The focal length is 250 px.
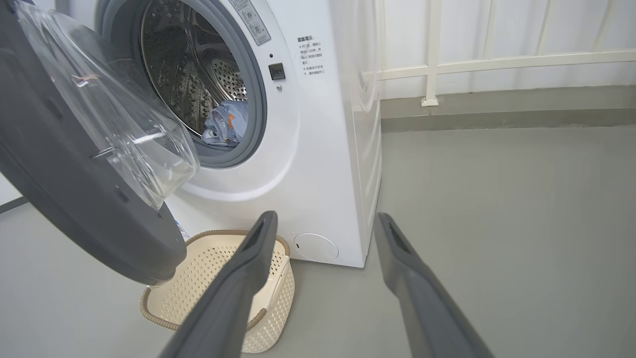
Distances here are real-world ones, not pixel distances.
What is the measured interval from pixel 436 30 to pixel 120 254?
3.554ft

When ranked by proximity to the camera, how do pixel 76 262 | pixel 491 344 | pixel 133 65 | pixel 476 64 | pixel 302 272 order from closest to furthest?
pixel 491 344, pixel 133 65, pixel 302 272, pixel 76 262, pixel 476 64

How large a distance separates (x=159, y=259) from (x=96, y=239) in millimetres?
62

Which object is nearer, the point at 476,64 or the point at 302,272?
the point at 302,272

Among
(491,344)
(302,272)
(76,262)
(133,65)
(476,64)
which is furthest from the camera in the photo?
(476,64)

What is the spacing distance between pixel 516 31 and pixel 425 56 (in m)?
0.310

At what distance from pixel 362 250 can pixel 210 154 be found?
370mm

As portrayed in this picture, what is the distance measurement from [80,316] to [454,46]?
1459 millimetres

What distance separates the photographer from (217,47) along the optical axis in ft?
2.017

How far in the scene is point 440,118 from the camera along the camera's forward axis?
3.063 feet

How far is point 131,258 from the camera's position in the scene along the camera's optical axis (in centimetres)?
21.4

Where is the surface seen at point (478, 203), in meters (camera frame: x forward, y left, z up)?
(0.633, -0.428, -0.065)

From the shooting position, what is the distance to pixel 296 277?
0.566 meters

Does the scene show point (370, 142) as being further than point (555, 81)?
No

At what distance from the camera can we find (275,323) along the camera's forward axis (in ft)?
1.374

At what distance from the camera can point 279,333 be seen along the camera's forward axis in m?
0.444

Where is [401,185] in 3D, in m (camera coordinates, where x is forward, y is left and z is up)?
(0.756, -0.263, -0.021)

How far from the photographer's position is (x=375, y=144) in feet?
2.037

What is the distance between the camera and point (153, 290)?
476 millimetres

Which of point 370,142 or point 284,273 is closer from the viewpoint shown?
point 284,273

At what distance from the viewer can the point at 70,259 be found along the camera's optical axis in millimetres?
802

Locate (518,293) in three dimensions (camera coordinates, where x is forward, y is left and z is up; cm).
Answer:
(43.1, -37.1, -21.1)

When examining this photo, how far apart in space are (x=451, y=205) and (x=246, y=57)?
60.7 cm
